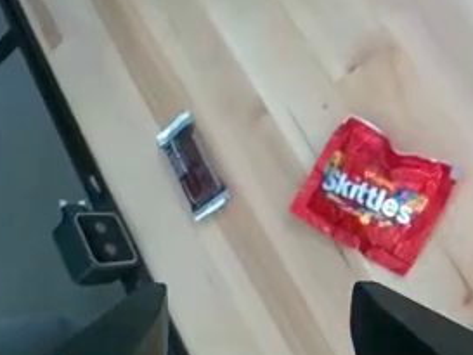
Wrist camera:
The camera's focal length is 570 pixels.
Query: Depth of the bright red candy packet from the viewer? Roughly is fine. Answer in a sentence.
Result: The picture puts the bright red candy packet at a depth of 333 mm.
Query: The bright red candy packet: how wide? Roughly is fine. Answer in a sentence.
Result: The span of the bright red candy packet from edge to edge is 79 mm.
